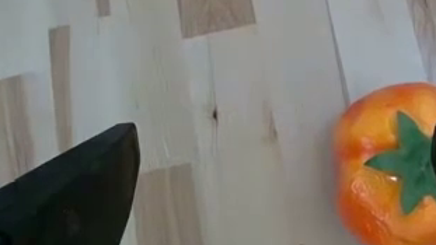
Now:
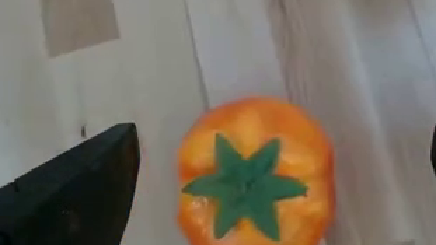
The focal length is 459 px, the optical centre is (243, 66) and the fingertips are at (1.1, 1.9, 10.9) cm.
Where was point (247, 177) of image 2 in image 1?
[426, 156]
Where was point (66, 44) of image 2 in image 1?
[201, 26]
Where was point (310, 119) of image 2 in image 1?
out of view
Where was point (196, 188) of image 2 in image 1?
[380, 163]
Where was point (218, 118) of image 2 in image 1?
[389, 98]
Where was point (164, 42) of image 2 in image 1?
[302, 31]
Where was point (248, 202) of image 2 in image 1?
[428, 182]
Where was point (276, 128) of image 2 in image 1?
out of view
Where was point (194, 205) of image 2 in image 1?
[360, 182]
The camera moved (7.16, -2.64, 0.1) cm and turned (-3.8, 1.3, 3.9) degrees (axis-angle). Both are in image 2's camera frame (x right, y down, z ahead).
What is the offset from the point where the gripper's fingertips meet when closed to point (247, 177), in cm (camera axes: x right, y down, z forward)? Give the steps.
In image 1: (426, 156)
Lens distortion: small
Corrected for the turn = (426, 156) rotated by (3.8, -1.3, -3.9) degrees = (417, 112)
Shift in x = 417 - 247 = 170 px
Pixels from centre = 417 - 243 = 174 px
Depth = (focal length × move right - pixels from centre × move ahead) / shift = (459 × 7.16 - 174 × 0.1) / 170 = (3286.44 - 17.4) / 170 = 3269.04 / 170 = 19.2 cm
Right of the camera = (x - centre x) × depth / focal length = (247 - 243) × 19.2 / 459 = 0.2 cm
Down from the camera = (y - centre y) × depth / focal length = (177 - 66) × 19.2 / 459 = 4.6 cm
Offset = (right, down, depth) - fingertips = (0.2, 4.6, 19.2) - (1.1, 1.9, 10.9) = (-0.9, 2.7, 8.3) cm
Between the fingers? no
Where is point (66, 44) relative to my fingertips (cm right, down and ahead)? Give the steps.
In image 1: (201, 26)
Lens distortion: small
Corrected for the turn = (201, 26) rotated by (3.8, -1.3, -3.9) degrees = (186, -2)
Shift in x = 186 - 66 = 120 px
Pixels from centre = 186 - 243 = -57 px
Depth = (focal length × move right - pixels from centre × move ahead) / shift = (459 × 7.16 - (-57) × 0.1) / 120 = (3286.44 - (-5.7)) / 120 = 3292.14 / 120 = 27.4 cm
Right of the camera = (x - centre x) × depth / focal length = (66 - 243) × 27.4 / 459 = -10.6 cm
Down from the camera = (y - centre y) × depth / focal length = (44 - 66) × 27.4 / 459 = -1.3 cm
Offset = (right, down, depth) - fingertips = (-10.6, -1.3, 27.4) - (1.1, 1.9, 10.9) = (-11.7, -3.2, 16.5) cm
Between the fingers? no
